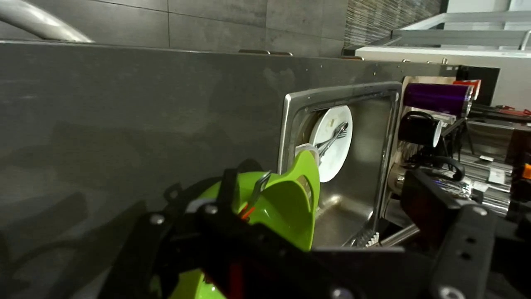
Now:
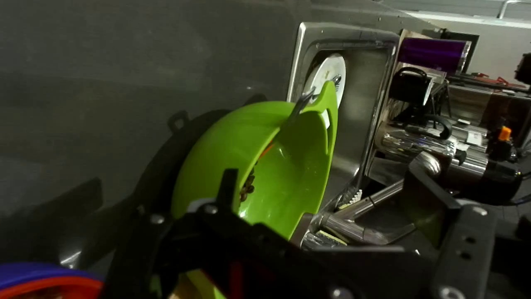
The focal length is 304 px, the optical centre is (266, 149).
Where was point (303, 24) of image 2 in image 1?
[288, 95]
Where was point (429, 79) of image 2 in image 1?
[436, 121]
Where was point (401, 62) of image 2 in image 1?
[407, 106]
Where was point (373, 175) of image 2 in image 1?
[391, 217]
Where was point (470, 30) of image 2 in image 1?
[491, 64]
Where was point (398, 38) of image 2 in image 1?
[400, 86]
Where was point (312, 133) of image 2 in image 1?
[292, 195]
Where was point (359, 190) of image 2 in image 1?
[376, 233]
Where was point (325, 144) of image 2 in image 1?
[307, 204]
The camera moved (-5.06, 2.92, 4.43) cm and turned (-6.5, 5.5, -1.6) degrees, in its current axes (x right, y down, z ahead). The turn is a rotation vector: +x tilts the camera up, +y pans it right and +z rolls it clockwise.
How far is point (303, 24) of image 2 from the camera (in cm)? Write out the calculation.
Same point in image 1: (288, 95)
Lens distortion: small
With the camera's turn undone = (288, 95) rotated by (6.5, -5.5, 1.6) degrees = (261, 59)
Parallax in x = 261 - 303 = -42 px
Pixels from centre = 261 - 266 = -5 px
Depth = (focal length * move right - pixels from centre * move ahead) / parallax = (304 * (-5.06) - (-5) * 4.43) / (-42) = (-1538.24 - (-22.15)) / (-42) = -1516.09 / (-42) = 36.1 cm
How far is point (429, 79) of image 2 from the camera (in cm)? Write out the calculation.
Same point in image 1: (436, 121)
Lens distortion: small
With the camera's turn undone = (436, 121) rotated by (6.5, -5.5, 1.6) degrees = (403, 92)
Parallax in x = 403 - 429 = -26 px
Pixels from centre = 403 - 266 = 137 px
Depth = (focal length * move right - pixels from centre * move ahead) / parallax = (304 * (-5.06) - 137 * 4.43) / (-26) = (-1538.24 - 606.91) / (-26) = -2145.15 / (-26) = 82.5 cm
